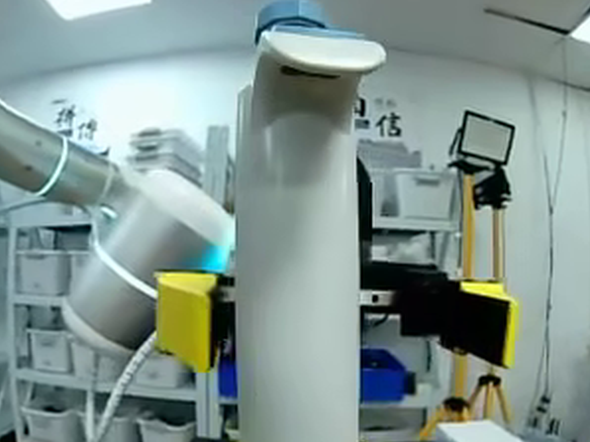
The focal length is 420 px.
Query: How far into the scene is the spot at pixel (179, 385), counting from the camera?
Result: Roughly 182.6 centimetres from the viewpoint.
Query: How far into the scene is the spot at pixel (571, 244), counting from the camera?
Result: Roughly 237.7 centimetres from the viewpoint.
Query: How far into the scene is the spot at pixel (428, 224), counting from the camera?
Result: Roughly 187.7 centimetres from the viewpoint.
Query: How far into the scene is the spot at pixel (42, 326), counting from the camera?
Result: Roughly 232.3 centimetres from the viewpoint.
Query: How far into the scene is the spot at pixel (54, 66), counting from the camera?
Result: Roughly 267.3 centimetres from the viewpoint.
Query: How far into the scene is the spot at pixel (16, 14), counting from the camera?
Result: Roughly 197.0 centimetres from the viewpoint.
